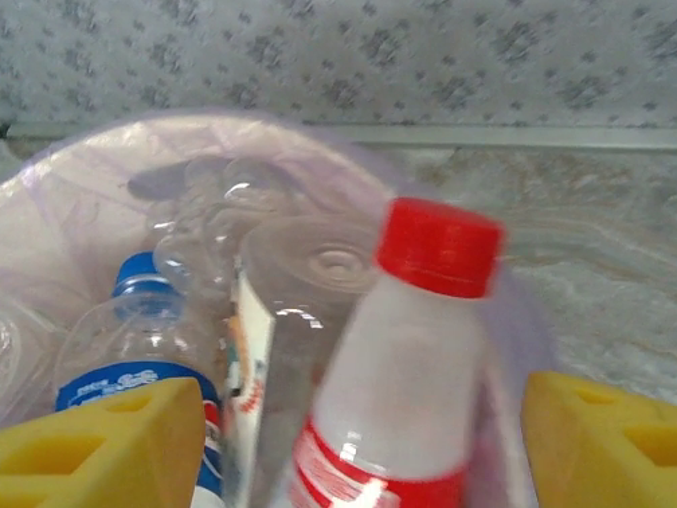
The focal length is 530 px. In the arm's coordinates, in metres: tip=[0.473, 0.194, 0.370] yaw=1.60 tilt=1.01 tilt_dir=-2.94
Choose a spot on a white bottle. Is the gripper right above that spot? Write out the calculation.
White bottle: at (380, 449)
Where the gripper would land: (403, 427)
Offset right in the image ~ -0.006 m
Offset up in the image ~ -0.004 m
Image right, in the arm's axes = (cos(yaw), sin(yaw)) = (cos(1.60), sin(1.60)) = (-0.029, 1.000)
Image up, in the arm's axes = (-sin(yaw), cos(yaw)) = (-1.000, -0.029)
Move = offset right * image right + offset up * image up = -0.006 * (-0.029, 1.000) + (-0.004) * (-1.000, -0.029) = (0.004, -0.006) m
Goal = tip + move = (0.473, 0.194) + (0.004, -0.006) = (0.477, 0.188) m
Length of the move = sqrt(0.004**2 + (-0.006)**2) = 0.007 m
Lined up (within 0.02 m)? 0.007 < 0.02, so yes
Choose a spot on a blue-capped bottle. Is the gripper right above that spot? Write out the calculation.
Blue-capped bottle: at (143, 336)
Where the gripper would land: (403, 427)
Offset right in the image ~ -0.101 m
Offset up in the image ~ 0.040 m
Image right, in the arm's axes = (cos(yaw), sin(yaw)) = (cos(1.60), sin(1.60)) = (-0.029, 1.000)
Image up, in the arm's axes = (-sin(yaw), cos(yaw)) = (-1.000, -0.029)
Move = offset right * image right + offset up * image up = -0.101 * (-0.029, 1.000) + 0.040 * (-1.000, -0.029) = (-0.037, -0.102) m
Goal = tip + move = (0.473, 0.194) + (-0.037, -0.102) = (0.436, 0.092) m
Length of the move = sqrt((-0.037)**2 + (-0.102)**2) = 0.109 m
Lined up (within 0.02 m)? 0.109 >= 0.02, so no
